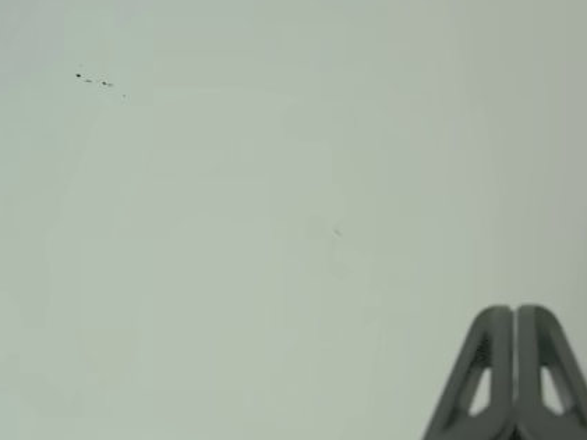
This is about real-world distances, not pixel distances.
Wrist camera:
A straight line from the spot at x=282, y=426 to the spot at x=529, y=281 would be 41.8 centimetres long.
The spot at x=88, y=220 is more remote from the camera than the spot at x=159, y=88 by 11.5 centimetres.
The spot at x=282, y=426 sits 95.1 centimetres from the camera.
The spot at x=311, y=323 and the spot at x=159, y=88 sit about 30.3 centimetres from each other.
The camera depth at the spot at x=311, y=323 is 83.7 centimetres.
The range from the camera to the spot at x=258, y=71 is 69.4 centimetres.
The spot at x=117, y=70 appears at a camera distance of 74.3 centimetres.
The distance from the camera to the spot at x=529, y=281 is 71.2 centimetres.
